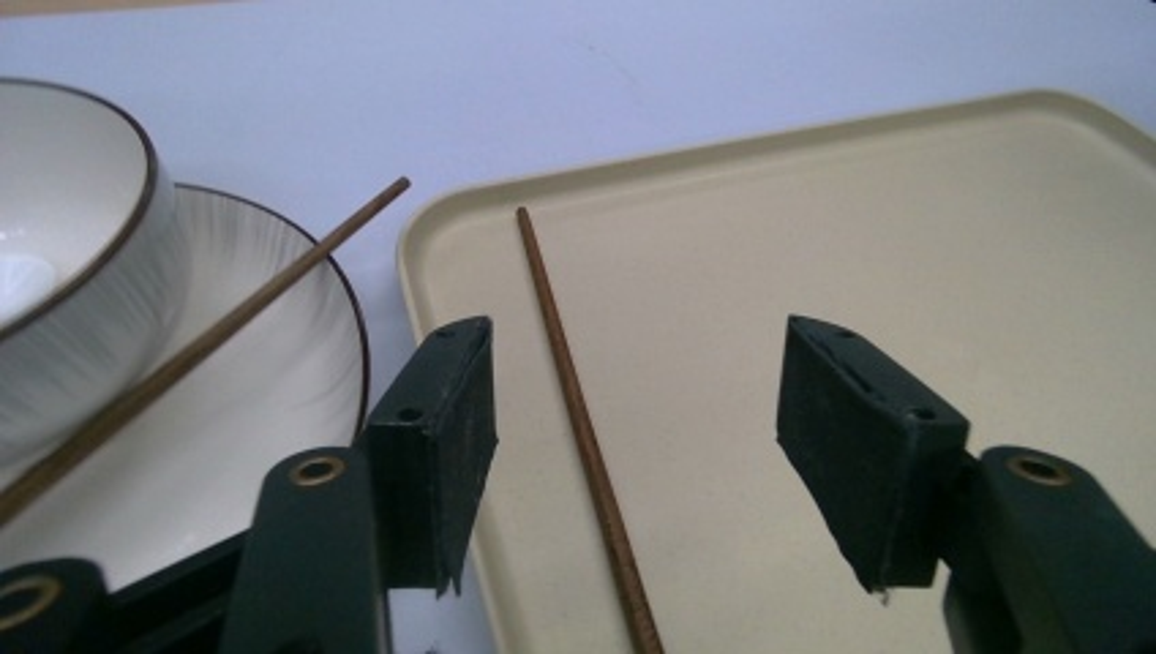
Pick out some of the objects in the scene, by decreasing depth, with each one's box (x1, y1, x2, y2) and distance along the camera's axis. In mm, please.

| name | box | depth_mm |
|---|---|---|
| beige tray | [398, 93, 1156, 654] | 254 |
| white plate | [0, 188, 368, 589] | 165 |
| brown wooden chopstick | [518, 207, 663, 654] | 156 |
| brown wooden chopstick | [0, 177, 409, 529] | 136 |
| white bowl | [0, 79, 188, 463] | 128 |

